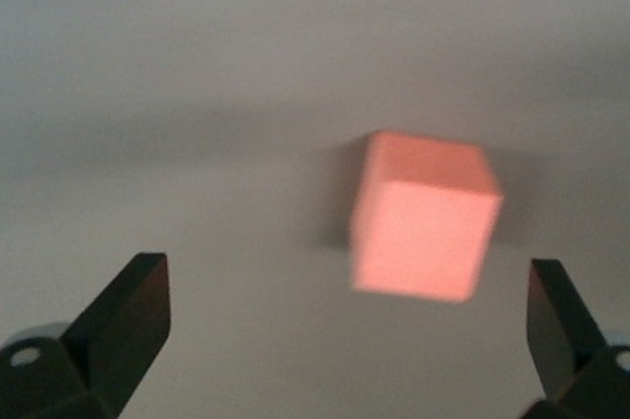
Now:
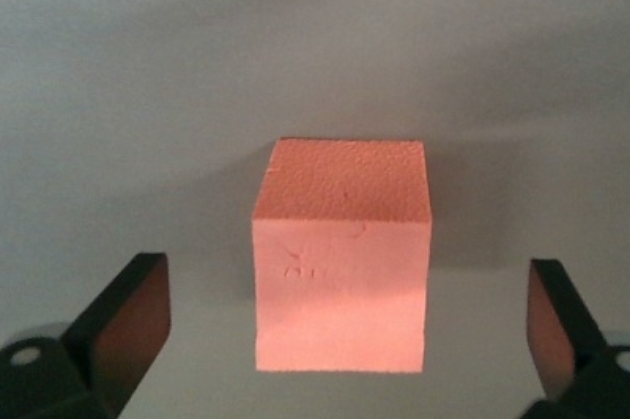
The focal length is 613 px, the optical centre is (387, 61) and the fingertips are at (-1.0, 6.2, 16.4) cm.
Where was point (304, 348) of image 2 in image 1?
[396, 274]
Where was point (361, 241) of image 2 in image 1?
[446, 205]
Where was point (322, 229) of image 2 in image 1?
[426, 193]
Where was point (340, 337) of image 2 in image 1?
[420, 269]
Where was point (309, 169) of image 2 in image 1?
[405, 154]
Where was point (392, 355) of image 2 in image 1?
[449, 285]
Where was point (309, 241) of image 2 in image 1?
[416, 201]
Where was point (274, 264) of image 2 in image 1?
[390, 213]
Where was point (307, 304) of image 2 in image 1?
[405, 243]
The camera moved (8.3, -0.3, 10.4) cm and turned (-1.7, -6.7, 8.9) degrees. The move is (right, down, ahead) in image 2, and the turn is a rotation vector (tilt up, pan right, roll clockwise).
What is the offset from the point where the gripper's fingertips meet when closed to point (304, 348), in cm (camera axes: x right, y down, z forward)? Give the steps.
Match in image 1: (396, 274)
Lens distortion: small
Corrected for the turn = (396, 274) rotated by (1.7, 6.7, -8.9) degrees = (499, 247)
Shift in x = 499 - 304 = 195 px
Pixels from centre = 499 - 387 = 112 px
Depth = (focal length · move right - pixels from centre · move ahead) / shift = (613 · 8.3 - 112 · 10.4) / 195 = (5087.9 - 1164.8) / 195 = 3923.1 / 195 = 20.1 cm
Right of the camera = (x - centre x) · depth / focal length = (304 - 387) · 20.1 / 613 = -2.7 cm
Down from the camera = (y - centre y) · depth / focal length = (348 - 61) · 20.1 / 613 = 9.4 cm
From the fingertips = (right, down, depth) - fingertips = (-2.7, 9.4, 20.1) - (-1.0, 6.2, 16.4) = (-1.7, 3.2, 3.7) cm
Between the fingers? no
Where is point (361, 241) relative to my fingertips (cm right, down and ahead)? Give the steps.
Match in image 1: (446, 205)
Lens distortion: small
Corrected for the turn = (446, 205) rotated by (1.7, 6.7, -8.9) degrees = (539, 172)
Shift in x = 539 - 361 = 178 px
Pixels from centre = 539 - 387 = 152 px
Depth = (focal length · move right - pixels from centre · move ahead) / shift = (613 · 8.3 - 152 · 10.4) / 178 = (5087.9 - 1580.8) / 178 = 3507.1 / 178 = 19.7 cm
Right of the camera = (x - centre x) · depth / focal length = (361 - 387) · 19.7 / 613 = -0.8 cm
Down from the camera = (y - centre y) · depth / focal length = (241 - 61) · 19.7 / 613 = 5.8 cm
From the fingertips = (right, down, depth) - fingertips = (-0.8, 5.8, 19.7) - (-1.0, 6.2, 16.4) = (0.2, -0.4, 3.3) cm
Between the fingers? no
